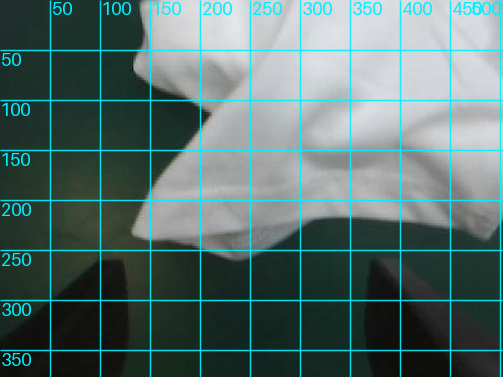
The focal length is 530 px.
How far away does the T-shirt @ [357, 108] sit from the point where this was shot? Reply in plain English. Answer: The T-shirt @ [357, 108] appears at a camera distance of 8.6 in.
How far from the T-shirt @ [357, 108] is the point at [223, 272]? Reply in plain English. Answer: The direct distance between the point at [223, 272] and the T-shirt @ [357, 108] works out to 3.8 in.
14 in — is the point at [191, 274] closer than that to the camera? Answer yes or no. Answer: yes
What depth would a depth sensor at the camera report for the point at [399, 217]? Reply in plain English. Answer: The distance between the lens and the point at [399, 217] is 9.2 in.
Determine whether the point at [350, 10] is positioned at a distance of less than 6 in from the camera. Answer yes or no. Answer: no
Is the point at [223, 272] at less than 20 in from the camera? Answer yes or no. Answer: yes
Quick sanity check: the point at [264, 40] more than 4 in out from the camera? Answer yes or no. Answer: yes
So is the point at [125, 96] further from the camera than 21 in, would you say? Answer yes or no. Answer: no
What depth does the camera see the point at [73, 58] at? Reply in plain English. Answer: In camera coordinates, the point at [73, 58] has a depth of 9.1 in.
